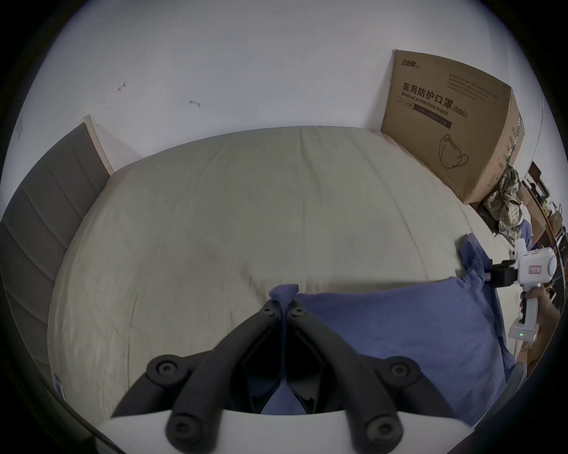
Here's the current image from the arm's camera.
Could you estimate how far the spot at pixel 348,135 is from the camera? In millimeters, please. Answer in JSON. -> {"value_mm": 611}
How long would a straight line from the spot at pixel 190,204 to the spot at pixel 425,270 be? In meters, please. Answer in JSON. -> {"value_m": 0.492}
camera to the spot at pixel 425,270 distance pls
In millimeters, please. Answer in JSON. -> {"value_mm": 227}
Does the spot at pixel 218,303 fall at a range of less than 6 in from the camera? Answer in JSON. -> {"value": false}
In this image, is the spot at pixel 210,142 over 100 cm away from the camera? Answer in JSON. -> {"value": false}
